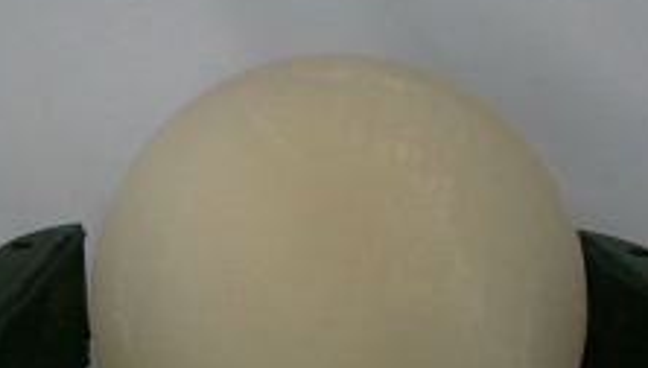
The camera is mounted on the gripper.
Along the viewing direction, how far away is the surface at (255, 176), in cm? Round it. 7cm
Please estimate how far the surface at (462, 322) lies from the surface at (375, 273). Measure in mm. 9mm
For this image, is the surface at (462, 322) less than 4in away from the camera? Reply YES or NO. YES
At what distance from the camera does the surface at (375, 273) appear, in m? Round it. 0.06m
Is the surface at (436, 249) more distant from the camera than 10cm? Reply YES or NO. NO
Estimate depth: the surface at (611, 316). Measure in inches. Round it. 3in
